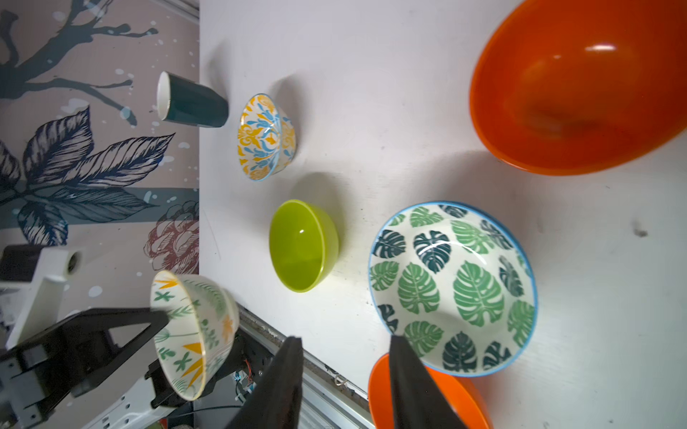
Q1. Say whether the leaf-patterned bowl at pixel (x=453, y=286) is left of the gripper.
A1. no

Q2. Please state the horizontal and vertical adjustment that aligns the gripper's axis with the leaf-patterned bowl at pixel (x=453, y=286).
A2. right by 98 mm, then down by 66 mm

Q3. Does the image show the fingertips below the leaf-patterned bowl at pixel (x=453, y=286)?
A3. yes

